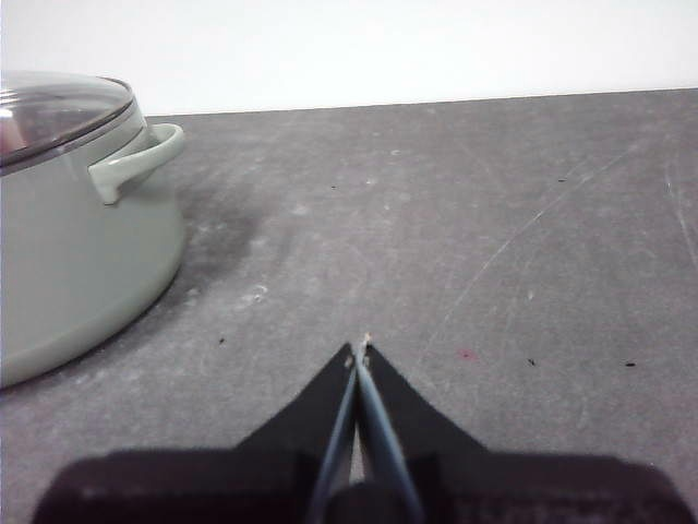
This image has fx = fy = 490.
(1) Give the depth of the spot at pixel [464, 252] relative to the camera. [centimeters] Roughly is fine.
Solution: Approximately 39 cm.
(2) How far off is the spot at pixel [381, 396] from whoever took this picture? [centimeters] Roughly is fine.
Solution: 10 cm from the camera.
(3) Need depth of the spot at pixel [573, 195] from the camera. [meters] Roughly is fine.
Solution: That's 0.45 m.
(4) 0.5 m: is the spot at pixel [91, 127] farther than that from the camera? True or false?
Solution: False
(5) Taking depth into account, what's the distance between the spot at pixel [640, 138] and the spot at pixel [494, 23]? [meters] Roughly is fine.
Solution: Approximately 0.26 m.
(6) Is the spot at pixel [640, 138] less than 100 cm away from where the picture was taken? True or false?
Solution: True
